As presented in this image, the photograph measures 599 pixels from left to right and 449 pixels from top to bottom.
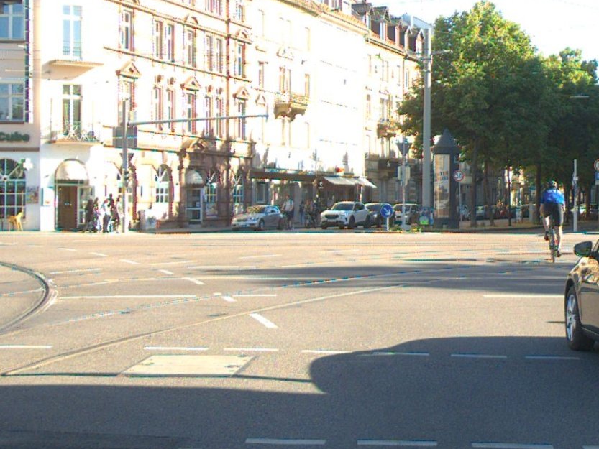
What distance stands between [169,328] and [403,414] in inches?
199

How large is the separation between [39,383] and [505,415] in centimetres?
349

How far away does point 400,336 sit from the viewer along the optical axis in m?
11.9

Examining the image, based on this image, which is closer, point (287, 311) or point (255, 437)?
point (255, 437)

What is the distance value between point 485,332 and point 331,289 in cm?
528

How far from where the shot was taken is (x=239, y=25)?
75079 millimetres

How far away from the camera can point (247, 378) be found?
30.0 feet

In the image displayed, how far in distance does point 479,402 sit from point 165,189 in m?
60.0

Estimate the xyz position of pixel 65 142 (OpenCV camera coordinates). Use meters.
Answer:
(-11.32, -3.82, 58.34)

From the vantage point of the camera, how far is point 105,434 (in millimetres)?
7138

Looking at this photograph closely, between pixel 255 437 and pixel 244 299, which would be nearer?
pixel 255 437

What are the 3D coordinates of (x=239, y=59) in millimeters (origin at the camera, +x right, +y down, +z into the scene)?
(-3796, -10064, 74987)

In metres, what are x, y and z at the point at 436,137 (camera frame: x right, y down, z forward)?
(8.45, -5.12, 71.21)

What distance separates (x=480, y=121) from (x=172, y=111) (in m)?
18.0

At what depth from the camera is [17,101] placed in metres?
59.4

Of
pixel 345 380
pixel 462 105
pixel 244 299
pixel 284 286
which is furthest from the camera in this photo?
pixel 462 105

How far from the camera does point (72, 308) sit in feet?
48.8

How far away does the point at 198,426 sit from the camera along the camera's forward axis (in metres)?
7.42

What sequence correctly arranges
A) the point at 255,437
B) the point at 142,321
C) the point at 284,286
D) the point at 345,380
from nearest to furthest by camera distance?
the point at 255,437 < the point at 345,380 < the point at 142,321 < the point at 284,286

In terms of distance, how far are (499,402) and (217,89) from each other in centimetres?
6551

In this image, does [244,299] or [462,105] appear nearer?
[244,299]

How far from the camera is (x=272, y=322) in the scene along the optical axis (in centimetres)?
1303

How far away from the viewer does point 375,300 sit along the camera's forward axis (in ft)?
51.5
